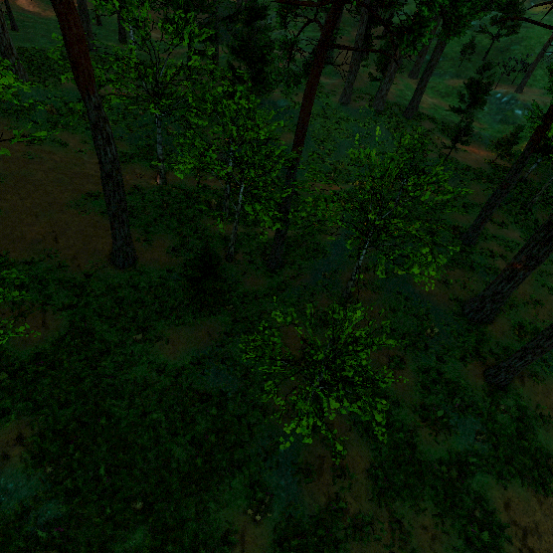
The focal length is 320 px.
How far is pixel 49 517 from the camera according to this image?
336 inches

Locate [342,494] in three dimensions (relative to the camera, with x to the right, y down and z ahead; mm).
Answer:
(2029, 6615, 9790)

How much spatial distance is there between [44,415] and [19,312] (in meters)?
4.30

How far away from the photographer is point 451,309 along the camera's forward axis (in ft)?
50.2

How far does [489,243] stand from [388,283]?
7733mm

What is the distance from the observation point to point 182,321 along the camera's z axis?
1323 cm

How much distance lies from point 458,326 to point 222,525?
1230 cm

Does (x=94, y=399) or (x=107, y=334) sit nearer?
(x=94, y=399)

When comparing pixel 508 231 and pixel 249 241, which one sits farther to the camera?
pixel 508 231

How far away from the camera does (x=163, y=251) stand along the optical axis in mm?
16283

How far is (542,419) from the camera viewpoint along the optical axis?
12190 mm

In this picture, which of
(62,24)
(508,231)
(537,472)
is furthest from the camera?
(508,231)

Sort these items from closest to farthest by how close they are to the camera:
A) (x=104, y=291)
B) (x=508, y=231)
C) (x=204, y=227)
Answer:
(x=104, y=291) → (x=204, y=227) → (x=508, y=231)

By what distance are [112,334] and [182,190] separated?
11088 mm

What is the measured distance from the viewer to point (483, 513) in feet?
32.3

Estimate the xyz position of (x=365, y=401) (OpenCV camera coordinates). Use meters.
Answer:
(2.32, 3.22, 8.25)

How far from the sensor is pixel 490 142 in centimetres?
3025

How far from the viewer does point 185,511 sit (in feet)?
30.0

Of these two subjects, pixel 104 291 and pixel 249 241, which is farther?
pixel 249 241

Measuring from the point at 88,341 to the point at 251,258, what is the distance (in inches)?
338

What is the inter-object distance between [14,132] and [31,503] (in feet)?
36.0

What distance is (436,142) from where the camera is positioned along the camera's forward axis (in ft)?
90.9

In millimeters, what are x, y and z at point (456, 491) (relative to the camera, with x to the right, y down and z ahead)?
(5748, 6859, 10144)
